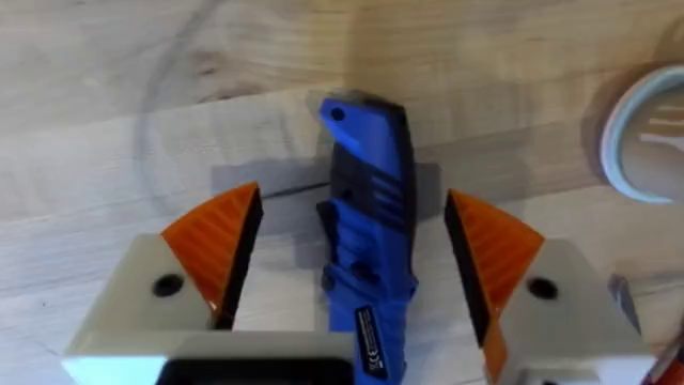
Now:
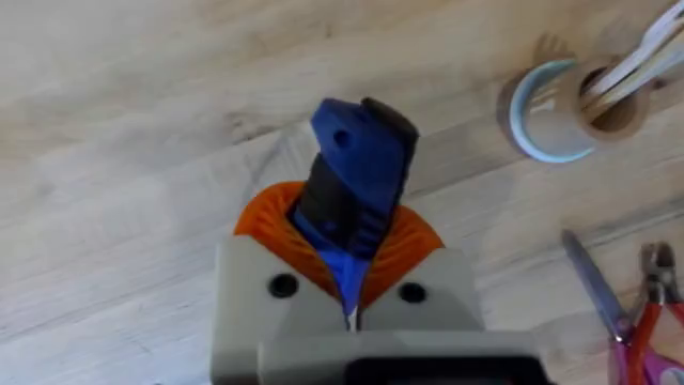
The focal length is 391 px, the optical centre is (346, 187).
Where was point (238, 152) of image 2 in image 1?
[205, 114]
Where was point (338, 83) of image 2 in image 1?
[374, 34]
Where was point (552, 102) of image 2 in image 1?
[683, 133]
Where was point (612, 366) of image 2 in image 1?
out of view
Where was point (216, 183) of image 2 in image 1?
[167, 155]
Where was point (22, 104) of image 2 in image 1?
out of view
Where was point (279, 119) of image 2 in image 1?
[274, 74]
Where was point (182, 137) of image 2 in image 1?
[115, 76]
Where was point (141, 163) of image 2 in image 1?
[46, 106]
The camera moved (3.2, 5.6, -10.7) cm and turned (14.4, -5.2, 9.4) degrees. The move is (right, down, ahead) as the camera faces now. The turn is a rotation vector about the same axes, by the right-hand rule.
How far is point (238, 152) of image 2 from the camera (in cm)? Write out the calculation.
Same point in image 1: (205, 114)
Lens distortion: small
Corrected for the turn = (205, 114) rotated by (-14.4, 5.2, -9.4) degrees = (243, 234)
Shift in y = 234 - 152 = 82 px
Pixels from centre = 234 - 187 = 47 px
Depth = (focal length * move down - pixels from centre * move ahead) / shift = (391 * 5.6 - 47 * (-10.7)) / 82 = (2189.6 - (-502.9)) / 82 = 2692.5 / 82 = 32.8 cm
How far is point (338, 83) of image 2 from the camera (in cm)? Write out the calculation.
Same point in image 1: (374, 34)
Lens distortion: small
Corrected for the turn = (374, 34) rotated by (-14.4, 5.2, -9.4) degrees = (391, 133)
Shift in x = 391 - 338 = 53 px
Pixels from centre = 391 - 346 = 45 px
Depth = (focal length * move right - pixels from centre * move ahead) / shift = (391 * 3.2 - 45 * (-10.7)) / 53 = (1251.2 - (-481.5)) / 53 = 1732.7 / 53 = 32.7 cm
